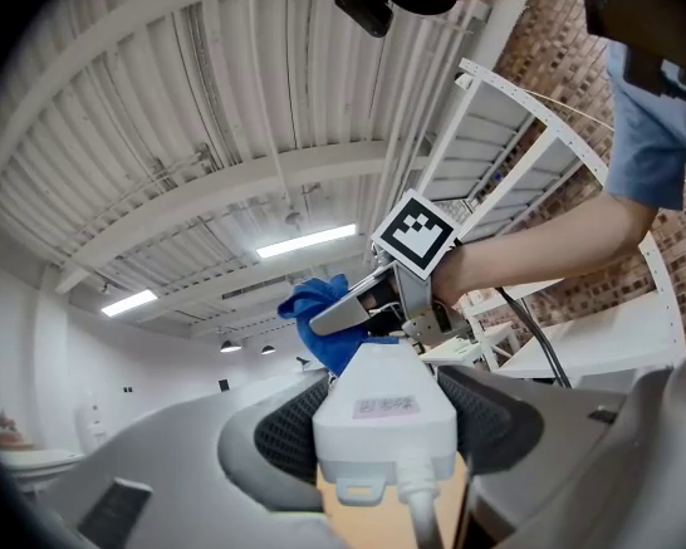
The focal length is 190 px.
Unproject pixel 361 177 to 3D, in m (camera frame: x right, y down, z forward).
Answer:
(0.200, -1.209, 2.205)

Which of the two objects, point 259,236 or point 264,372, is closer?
point 259,236

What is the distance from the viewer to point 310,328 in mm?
216

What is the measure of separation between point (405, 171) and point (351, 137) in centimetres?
70.0

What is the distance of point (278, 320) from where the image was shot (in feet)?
15.600

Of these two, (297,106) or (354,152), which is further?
(354,152)

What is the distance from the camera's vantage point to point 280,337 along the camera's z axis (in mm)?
4607

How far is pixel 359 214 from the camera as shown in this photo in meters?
2.873

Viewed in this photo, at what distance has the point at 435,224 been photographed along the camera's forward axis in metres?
0.152

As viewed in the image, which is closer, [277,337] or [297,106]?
[297,106]

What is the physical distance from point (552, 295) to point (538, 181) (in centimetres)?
93.2

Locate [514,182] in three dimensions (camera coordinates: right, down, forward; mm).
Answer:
(722, -409, 565)

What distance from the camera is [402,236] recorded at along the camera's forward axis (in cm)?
15.7

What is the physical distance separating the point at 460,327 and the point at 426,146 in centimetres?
236.1

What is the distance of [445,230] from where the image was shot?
0.150m

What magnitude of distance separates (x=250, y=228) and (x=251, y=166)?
1.002 meters

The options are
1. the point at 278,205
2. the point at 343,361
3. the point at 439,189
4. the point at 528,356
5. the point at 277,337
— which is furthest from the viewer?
the point at 277,337

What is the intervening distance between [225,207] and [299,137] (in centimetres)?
115.7

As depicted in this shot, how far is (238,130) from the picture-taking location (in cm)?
135.3

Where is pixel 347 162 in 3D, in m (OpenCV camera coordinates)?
(0.015, -1.053, 1.641)

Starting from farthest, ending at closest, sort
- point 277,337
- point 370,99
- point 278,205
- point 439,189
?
point 277,337
point 278,205
point 370,99
point 439,189

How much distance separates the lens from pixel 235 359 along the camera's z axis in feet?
14.337

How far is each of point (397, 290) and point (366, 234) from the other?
331.6 cm
